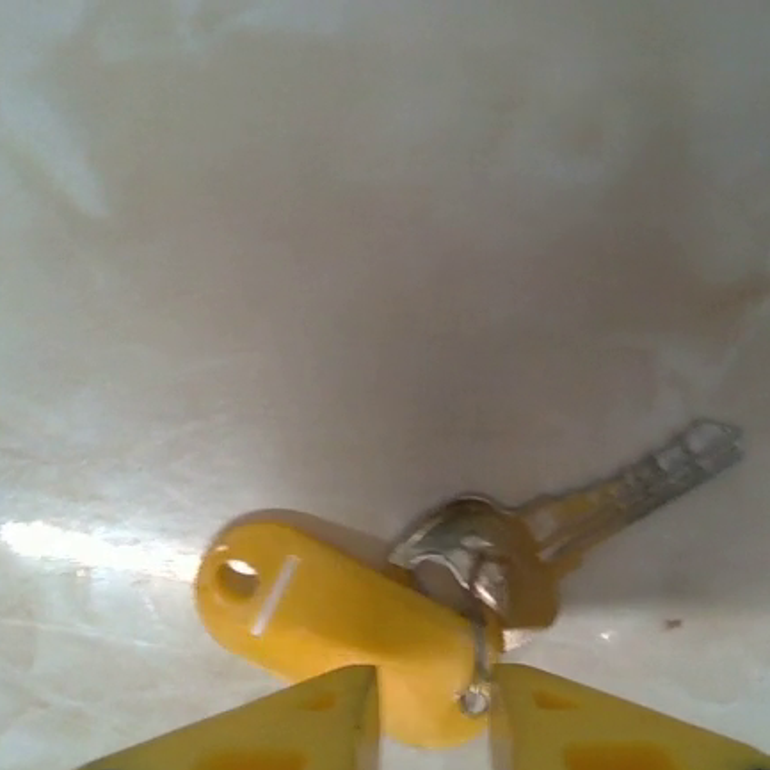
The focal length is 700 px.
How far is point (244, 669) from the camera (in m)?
0.112
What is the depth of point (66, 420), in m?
0.098
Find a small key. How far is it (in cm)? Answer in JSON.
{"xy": [505, 555], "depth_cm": 10.2}
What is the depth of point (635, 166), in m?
0.085
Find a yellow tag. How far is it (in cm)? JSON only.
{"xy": [283, 600], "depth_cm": 10.2}
